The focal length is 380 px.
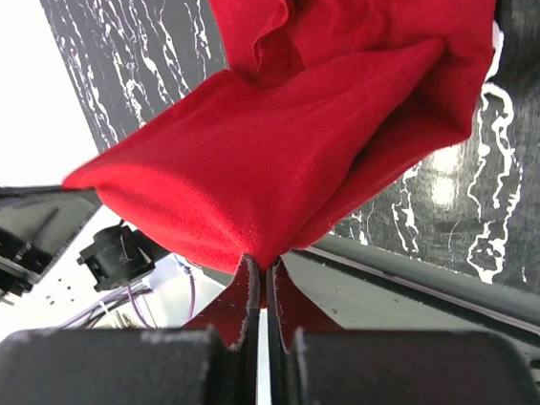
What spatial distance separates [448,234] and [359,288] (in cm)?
12.1

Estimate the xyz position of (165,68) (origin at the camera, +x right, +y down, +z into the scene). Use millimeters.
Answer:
(-127, -163, 458)

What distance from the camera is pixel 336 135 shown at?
0.18m

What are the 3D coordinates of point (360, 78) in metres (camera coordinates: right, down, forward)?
(0.055, -0.075, 0.229)

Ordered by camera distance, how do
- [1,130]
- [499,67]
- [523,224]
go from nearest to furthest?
[499,67] < [523,224] < [1,130]

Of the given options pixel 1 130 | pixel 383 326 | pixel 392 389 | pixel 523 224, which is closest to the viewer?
pixel 392 389

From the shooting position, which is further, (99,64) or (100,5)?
(99,64)

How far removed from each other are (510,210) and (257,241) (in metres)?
0.19

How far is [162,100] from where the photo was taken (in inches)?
19.44

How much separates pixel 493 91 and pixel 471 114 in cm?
2.1

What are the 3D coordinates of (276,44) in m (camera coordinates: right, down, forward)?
(0.005, -0.124, 0.297)

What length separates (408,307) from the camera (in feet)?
1.11

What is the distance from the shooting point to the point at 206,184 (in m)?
0.18

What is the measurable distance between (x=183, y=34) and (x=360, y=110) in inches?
11.31

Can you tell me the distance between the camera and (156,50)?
1.496 ft

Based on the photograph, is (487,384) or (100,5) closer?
(487,384)

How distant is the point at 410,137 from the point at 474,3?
7.5cm

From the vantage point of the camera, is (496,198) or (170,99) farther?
(170,99)

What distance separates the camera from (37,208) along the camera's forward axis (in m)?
0.26

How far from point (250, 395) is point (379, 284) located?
1.051 ft

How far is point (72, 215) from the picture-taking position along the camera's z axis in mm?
274

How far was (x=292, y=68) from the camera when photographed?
0.30 m

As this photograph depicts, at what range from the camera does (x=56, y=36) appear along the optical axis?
0.66 m
